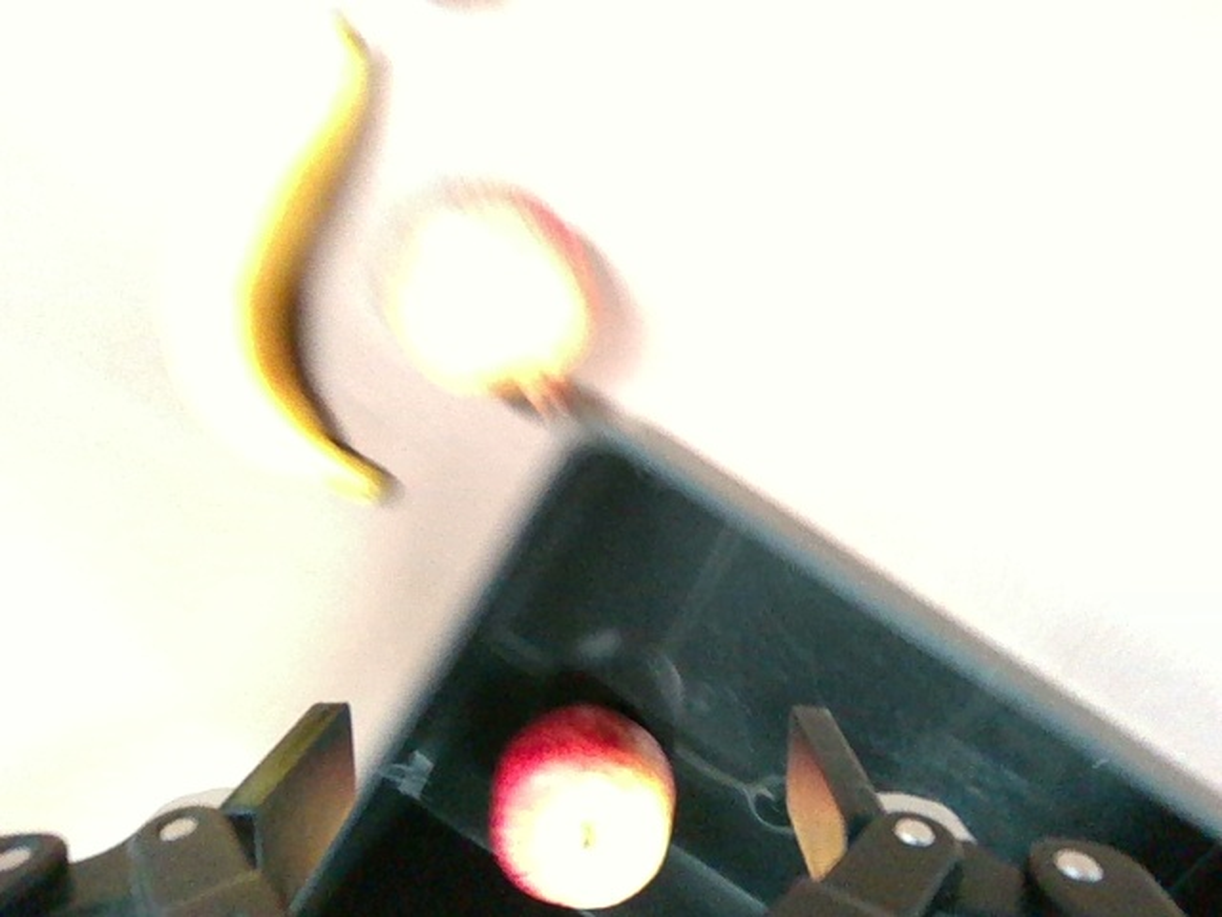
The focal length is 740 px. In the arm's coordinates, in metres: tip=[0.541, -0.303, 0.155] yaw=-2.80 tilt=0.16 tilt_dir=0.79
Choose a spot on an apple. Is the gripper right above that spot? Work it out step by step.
Apple: pixel (583, 801)
Going straight down, the gripper lands at: (646, 554)
Gap right in the picture ~ -0.020 m
Gap up in the picture ~ -0.086 m
Picture right, in the arm's axes = (cos(yaw), sin(yaw)) = (cos(-2.80), sin(-2.80)) = (-0.942, -0.335)
Picture up, in the arm's axes = (-sin(yaw), cos(yaw)) = (0.335, -0.942)
Move = gap right * picture right + gap up * picture up = -0.020 * (-0.942, -0.335) + (-0.086) * (0.335, -0.942) = (-0.010, 0.088) m
New position = tip + move = (0.541, -0.303) + (-0.010, 0.088) = (0.531, -0.215) m
Length of the move = sqrt((-0.010)**2 + 0.088**2) = 0.089 m
Lined up (within 0.02 m)? 0.089 >= 0.02, so no
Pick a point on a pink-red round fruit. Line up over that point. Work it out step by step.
Pink-red round fruit: pixel (489, 289)
Going straight down, the gripper lands at: (646, 554)
Gap right in the picture ~ -0.042 m
Gap up in the picture ~ 0.107 m
Picture right, in the arm's axes = (cos(yaw), sin(yaw)) = (cos(-2.80), sin(-2.80)) = (-0.942, -0.335)
Picture up, in the arm's axes = (-sin(yaw), cos(yaw)) = (0.335, -0.942)
Move = gap right * picture right + gap up * picture up = -0.042 * (-0.942, -0.335) + 0.107 * (0.335, -0.942) = (0.075, -0.087) m
New position = tip + move = (0.541, -0.303) + (0.075, -0.087) = (0.616, -0.390) m
Length of the move = sqrt(0.075**2 + (-0.087)**2) = 0.115 m
Lined up before moving (within 0.02 m)? 0.115 >= 0.02, so no
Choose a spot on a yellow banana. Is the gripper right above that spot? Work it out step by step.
Yellow banana: pixel (289, 289)
Going straight down, the gripper lands at: (646, 554)
Gap right in the picture ~ -0.155 m
Gap up in the picture ~ 0.116 m
Picture right, in the arm's axes = (cos(yaw), sin(yaw)) = (cos(-2.80), sin(-2.80)) = (-0.942, -0.335)
Picture up, in the arm's axes = (-sin(yaw), cos(yaw)) = (0.335, -0.942)
Move = gap right * picture right + gap up * picture up = -0.155 * (-0.942, -0.335) + 0.116 * (0.335, -0.942) = (0.185, -0.057) m
New position = tip + move = (0.541, -0.303) + (0.185, -0.057) = (0.726, -0.360) m
Length of the move = sqrt(0.185**2 + (-0.057)**2) = 0.194 m
Lined up (within 0.02 m)? 0.194 >= 0.02, so no
